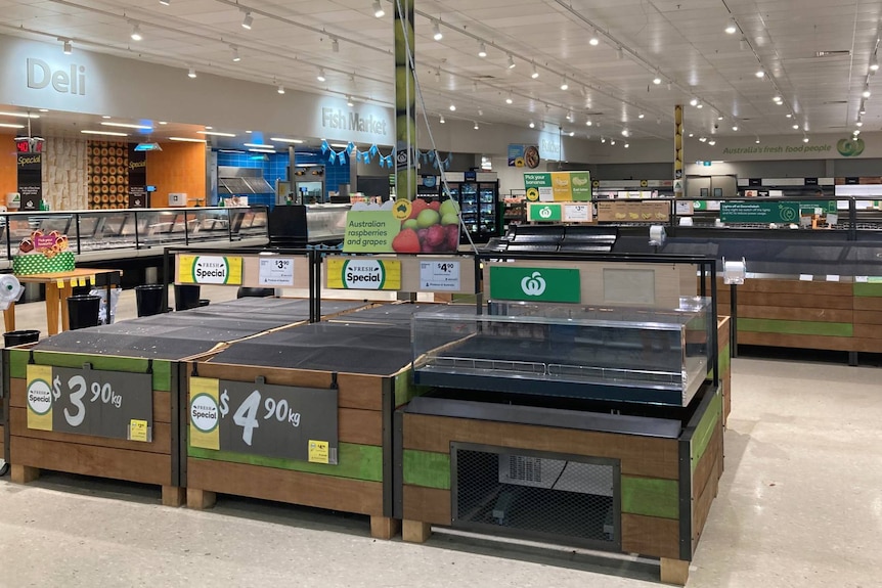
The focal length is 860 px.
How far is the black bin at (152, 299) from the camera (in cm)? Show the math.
Edges: (150, 284), (150, 315)
Actual span ≈ 26.7 cm
Apparent span = 315 − 284 = 31 px
Depth = focal length × actual span / apparent span = 860 × 26.7 / 31 = 740.7 cm
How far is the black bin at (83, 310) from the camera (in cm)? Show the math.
Edges: (83, 294), (83, 328)
Actual span ≈ 26.5 cm
Apparent span = 328 − 294 = 34 px
Depth = focal length × actual span / apparent span = 860 × 26.5 / 34 = 670.3 cm
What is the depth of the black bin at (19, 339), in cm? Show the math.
Edges: (3, 339), (40, 334)
Actual span ≈ 21.3 cm
Apparent span = √((40 − 3)² + (339 − 334)²) = 37 px
Depth = focal length × actual span / apparent span = 860 × 21.3 / 37 = 495.1 cm
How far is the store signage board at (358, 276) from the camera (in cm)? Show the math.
Edges: (326, 272), (401, 275)
Actual span ≈ 36.9 cm
Apparent span = √((401 − 326)² + (275 − 272)²) = 75 px
Depth = focal length × actual span / apparent span = 860 × 36.9 / 75 = 423.1 cm
